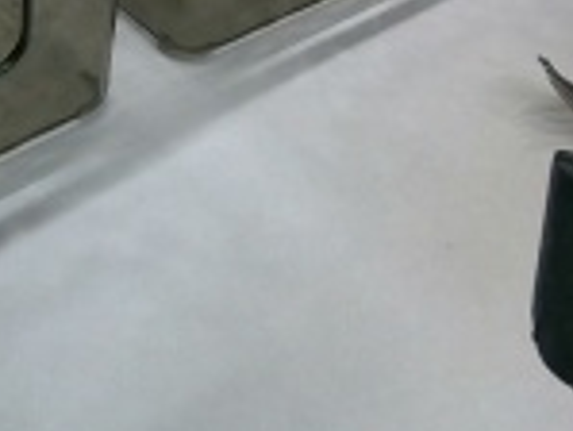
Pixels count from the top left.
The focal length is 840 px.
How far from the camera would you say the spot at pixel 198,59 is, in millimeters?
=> 263mm.
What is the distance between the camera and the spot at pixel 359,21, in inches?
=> 12in.
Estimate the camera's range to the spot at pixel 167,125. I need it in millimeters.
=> 241mm.
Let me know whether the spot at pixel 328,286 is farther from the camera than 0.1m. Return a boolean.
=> True
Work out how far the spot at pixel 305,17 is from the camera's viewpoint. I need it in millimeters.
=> 292mm.
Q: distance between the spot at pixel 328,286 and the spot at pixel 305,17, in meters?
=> 0.12m.
